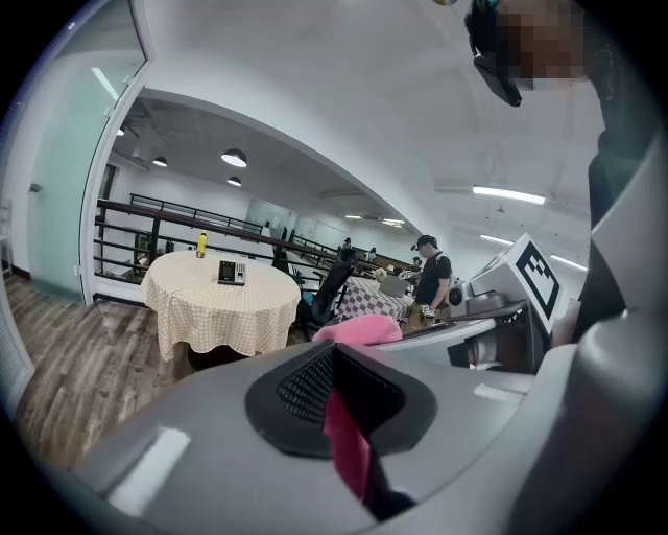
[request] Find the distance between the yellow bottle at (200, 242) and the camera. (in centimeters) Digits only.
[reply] 86.6
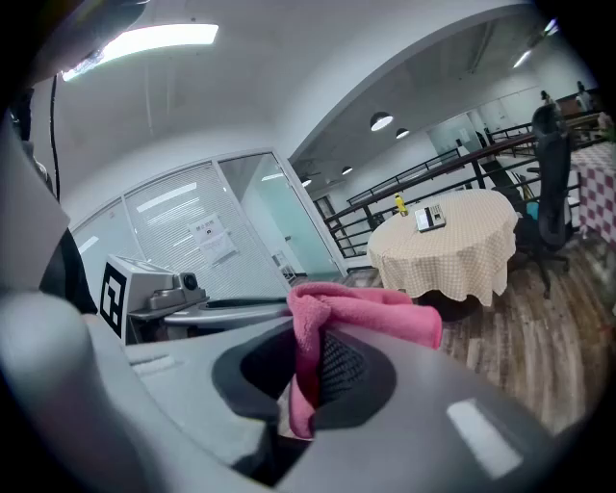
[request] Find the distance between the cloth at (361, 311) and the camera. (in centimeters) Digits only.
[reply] 9.6
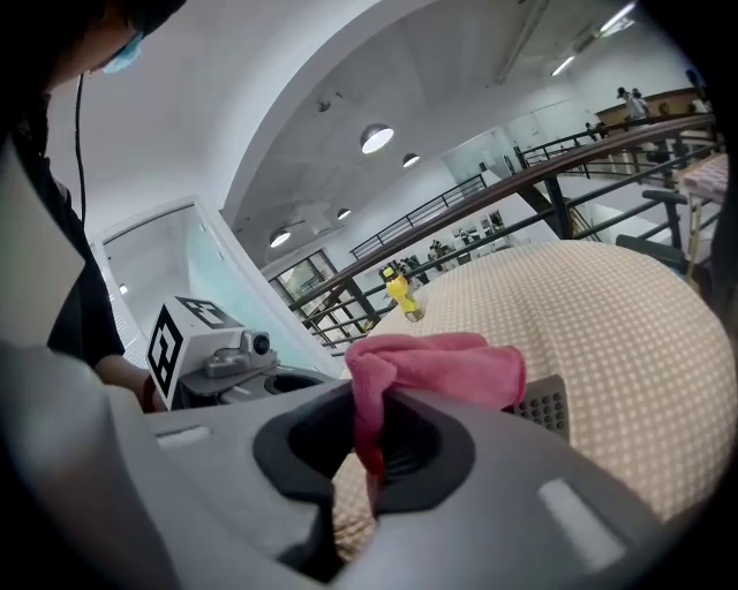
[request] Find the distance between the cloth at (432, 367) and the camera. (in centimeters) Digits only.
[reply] 9.8
